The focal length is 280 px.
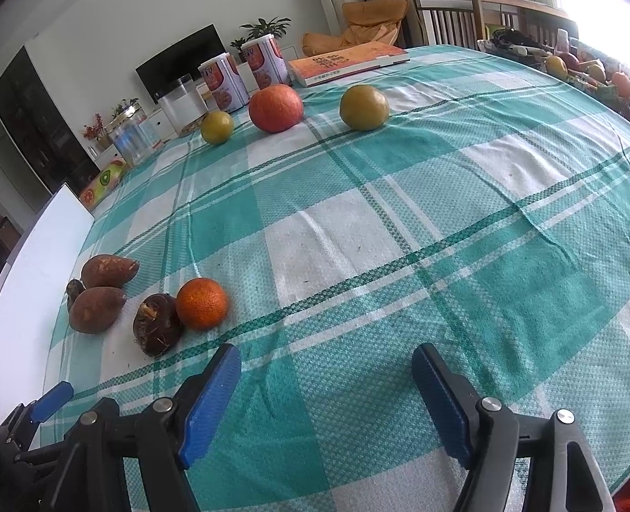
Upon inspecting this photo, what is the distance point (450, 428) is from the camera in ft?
0.221

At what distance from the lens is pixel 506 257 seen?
5.12 inches

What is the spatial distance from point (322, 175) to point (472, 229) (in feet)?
0.424

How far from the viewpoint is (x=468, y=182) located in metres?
0.175

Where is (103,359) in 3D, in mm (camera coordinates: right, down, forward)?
(-180, 83, 176)

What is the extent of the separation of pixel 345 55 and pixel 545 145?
16.77 inches

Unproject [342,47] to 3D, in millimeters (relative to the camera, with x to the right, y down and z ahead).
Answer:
(173, -1463, 1561)

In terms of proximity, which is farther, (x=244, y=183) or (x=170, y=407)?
(x=244, y=183)

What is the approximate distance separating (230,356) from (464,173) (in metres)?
0.195

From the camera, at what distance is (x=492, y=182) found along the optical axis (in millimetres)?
168

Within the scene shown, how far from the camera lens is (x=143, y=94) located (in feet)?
6.936

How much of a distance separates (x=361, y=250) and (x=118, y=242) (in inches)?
12.23

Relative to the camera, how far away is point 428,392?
0.090 m

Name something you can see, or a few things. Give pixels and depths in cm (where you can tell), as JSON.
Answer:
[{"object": "book", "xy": [348, 62], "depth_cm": 41.4}, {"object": "large orange-red fruit", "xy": [275, 108], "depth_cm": 29.6}, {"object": "cluttered side table", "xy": [595, 74]}]

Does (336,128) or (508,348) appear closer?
(508,348)

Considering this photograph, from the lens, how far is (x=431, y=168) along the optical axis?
19.5 cm

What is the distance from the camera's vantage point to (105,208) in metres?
0.421

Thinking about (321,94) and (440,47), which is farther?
(440,47)
